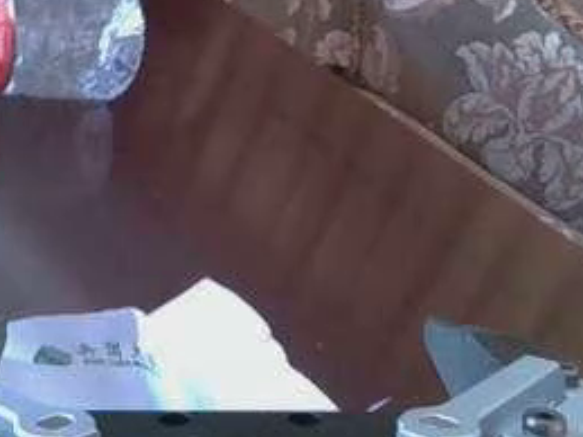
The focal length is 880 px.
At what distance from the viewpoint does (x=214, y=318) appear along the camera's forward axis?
1.060 feet

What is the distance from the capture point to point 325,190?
42.8cm

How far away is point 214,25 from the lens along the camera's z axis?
539mm

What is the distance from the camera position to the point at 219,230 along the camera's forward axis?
14.72 inches

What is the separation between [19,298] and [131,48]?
0.15m

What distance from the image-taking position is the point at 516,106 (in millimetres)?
1405

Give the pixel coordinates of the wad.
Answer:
[165,352]

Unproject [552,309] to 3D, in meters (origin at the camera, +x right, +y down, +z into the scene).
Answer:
(0.113, 0.039, 0.411)

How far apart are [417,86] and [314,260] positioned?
113.8 cm

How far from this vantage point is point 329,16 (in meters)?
1.50

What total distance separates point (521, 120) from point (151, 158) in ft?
3.59

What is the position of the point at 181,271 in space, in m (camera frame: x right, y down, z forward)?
(-0.043, 0.020, 0.343)

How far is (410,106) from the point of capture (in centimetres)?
148.6

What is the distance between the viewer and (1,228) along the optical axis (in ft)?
1.07
